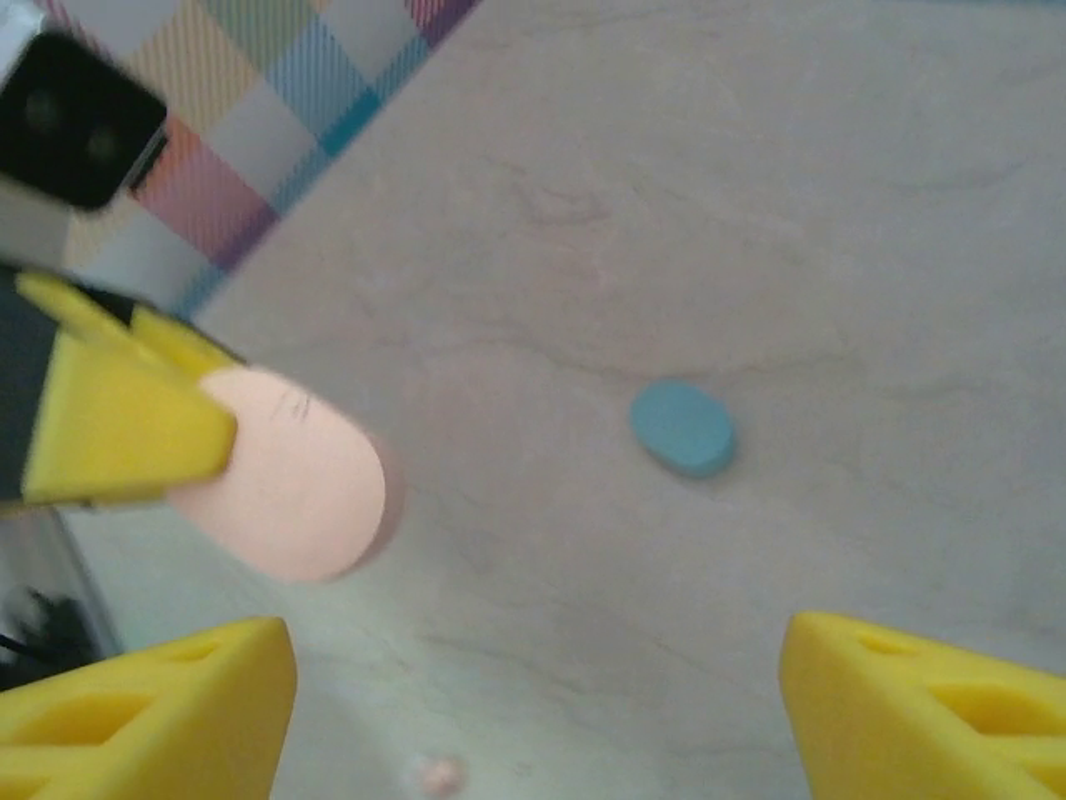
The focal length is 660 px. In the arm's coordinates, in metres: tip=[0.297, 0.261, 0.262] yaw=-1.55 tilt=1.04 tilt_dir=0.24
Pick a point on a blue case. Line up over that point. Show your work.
Blue case: pixel (682, 429)
Going straight down, the gripper lands at: (729, 748)
Error right in the picture ~ 0.002 m
Error up in the picture ~ 0.149 m
Picture right, in the arm's axes = (cos(yaw), sin(yaw)) = (cos(-1.55), sin(-1.55)) = (0.021, -1.000)
Picture up, in the arm's axes = (-sin(yaw), cos(yaw)) = (1.000, 0.021)
Move = error right * picture right + error up * picture up = 0.002 * (0.021, -1.000) + 0.149 * (1.000, 0.021) = (0.149, 0.001) m
New position = tip + move = (0.297, 0.261) + (0.149, 0.001) = (0.446, 0.262) m
Distance to move = sqrt(0.149**2 + 0.001**2) = 0.149 m
Lined up already (within 0.02 m)? 0.149 >= 0.02, so no
